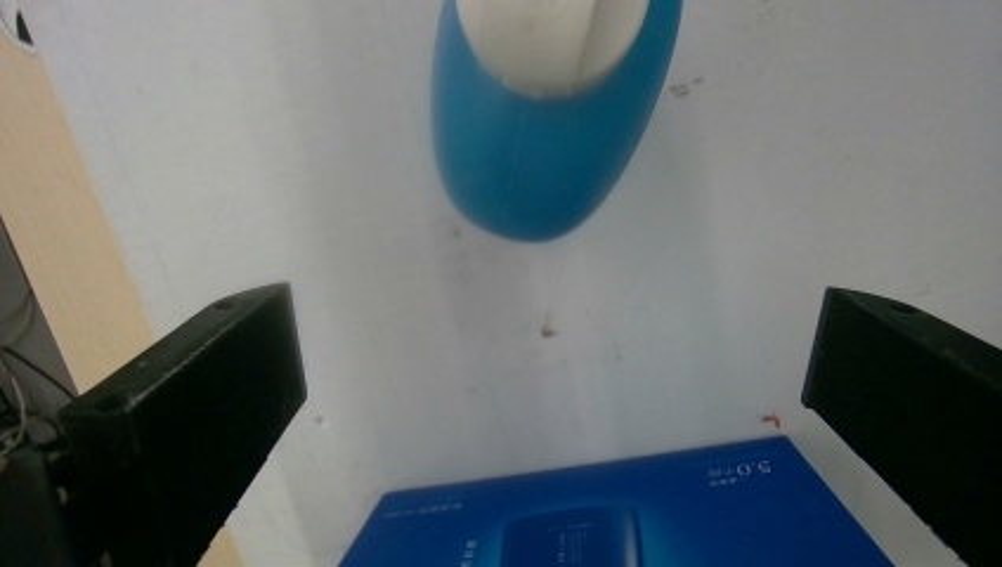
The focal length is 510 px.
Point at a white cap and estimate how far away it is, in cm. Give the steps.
Location: (551, 43)
Opposite edges: (473, 48), (627, 48)
Size in pixels = 627 − 473 = 154 px
True size ≈ 2.6 cm
Distance = focal length × true size ÷ size in pixels = 510 × 2.6 ÷ 154 = 8.6 cm
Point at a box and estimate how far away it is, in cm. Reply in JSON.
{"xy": [729, 504], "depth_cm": 24.4}
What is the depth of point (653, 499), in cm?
26.0
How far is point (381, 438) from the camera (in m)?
0.317
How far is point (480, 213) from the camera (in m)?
0.131
